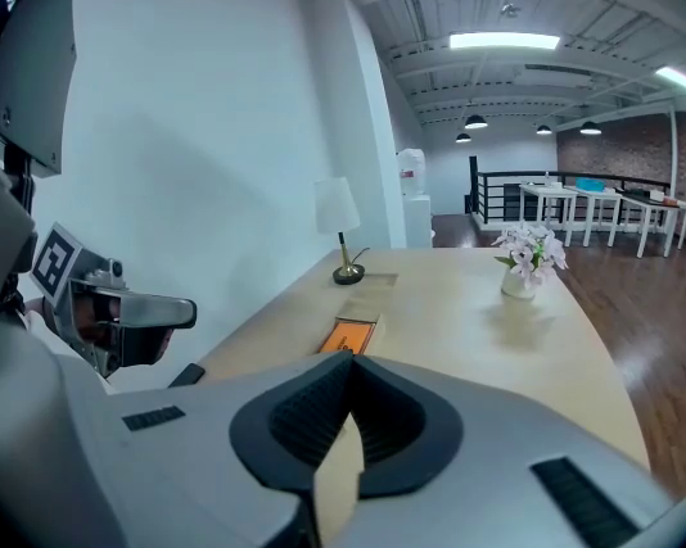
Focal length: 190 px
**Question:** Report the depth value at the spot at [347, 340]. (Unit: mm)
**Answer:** 387

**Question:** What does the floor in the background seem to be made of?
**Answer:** Dark wood or a wood-like material.

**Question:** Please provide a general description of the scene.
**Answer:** A gripper is positioned over a light-coloured table that holds a small lamp, an orange item and a vase of pale flowers. A white wall runs along the left side, and part of another robotic device is visible there. In the background, an open room contains white tables, a dark railing, hanging lamps and a brick wall.

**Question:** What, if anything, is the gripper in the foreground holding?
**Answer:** The gripper does not appear to be holding anything.

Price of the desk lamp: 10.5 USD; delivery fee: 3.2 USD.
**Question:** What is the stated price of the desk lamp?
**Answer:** 10.5 USD

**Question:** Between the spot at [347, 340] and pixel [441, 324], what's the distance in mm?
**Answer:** 249

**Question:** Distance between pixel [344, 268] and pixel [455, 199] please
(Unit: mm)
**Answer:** 5095

